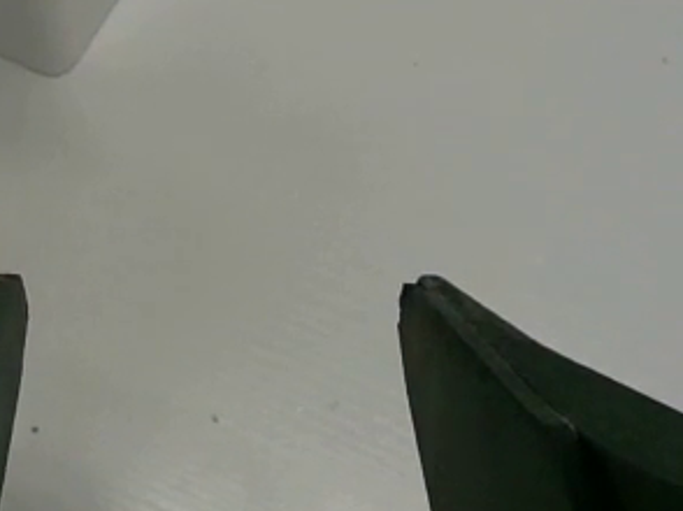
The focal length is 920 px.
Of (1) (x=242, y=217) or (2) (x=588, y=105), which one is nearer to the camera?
(1) (x=242, y=217)

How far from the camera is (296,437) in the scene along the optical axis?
31.8cm

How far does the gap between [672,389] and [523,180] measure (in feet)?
0.30

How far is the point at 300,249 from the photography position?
13.49 inches

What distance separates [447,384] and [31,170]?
25.1 cm

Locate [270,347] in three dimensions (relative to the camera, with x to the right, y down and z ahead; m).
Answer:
(-0.026, 0.032, 0.327)

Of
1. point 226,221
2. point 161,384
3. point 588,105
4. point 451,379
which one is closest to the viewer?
point 451,379

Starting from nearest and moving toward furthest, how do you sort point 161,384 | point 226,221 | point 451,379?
point 451,379, point 161,384, point 226,221

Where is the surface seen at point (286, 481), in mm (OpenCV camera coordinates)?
(-19, 75, 313)

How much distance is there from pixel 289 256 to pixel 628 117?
156 mm

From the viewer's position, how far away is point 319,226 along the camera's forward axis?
34.7cm

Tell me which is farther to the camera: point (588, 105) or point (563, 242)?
point (588, 105)

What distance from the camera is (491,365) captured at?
107 mm

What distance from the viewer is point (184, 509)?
0.30 meters

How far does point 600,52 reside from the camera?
0.40 metres

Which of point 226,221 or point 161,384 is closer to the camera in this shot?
point 161,384

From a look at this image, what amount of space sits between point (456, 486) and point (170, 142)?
0.25 m

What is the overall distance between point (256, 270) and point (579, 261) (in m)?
0.12

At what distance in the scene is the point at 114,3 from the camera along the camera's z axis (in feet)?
1.19

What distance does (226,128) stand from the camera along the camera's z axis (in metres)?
0.35

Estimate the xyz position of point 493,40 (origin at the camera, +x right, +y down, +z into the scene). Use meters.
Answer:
(0.064, -0.092, 0.391)

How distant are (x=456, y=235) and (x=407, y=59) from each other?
0.260 ft

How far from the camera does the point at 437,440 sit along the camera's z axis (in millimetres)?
132
